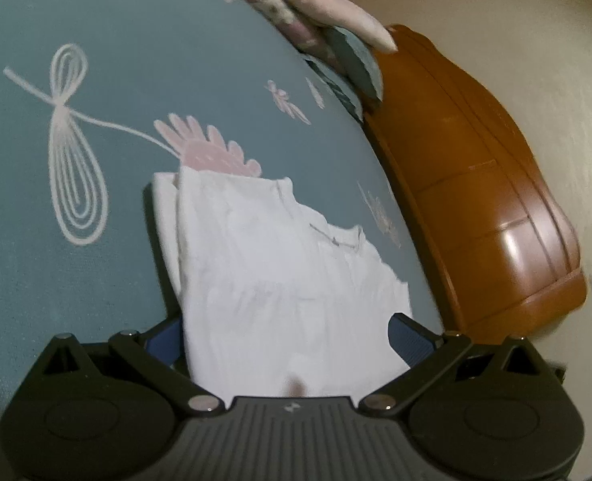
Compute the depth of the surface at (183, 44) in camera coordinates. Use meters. 0.251 meters
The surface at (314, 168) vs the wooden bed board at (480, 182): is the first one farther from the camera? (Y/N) N
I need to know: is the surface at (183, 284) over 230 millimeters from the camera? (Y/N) N
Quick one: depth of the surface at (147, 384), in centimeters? 6.8 centimeters
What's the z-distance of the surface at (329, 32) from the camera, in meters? 0.898 meters
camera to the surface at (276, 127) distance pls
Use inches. 14.5 inches
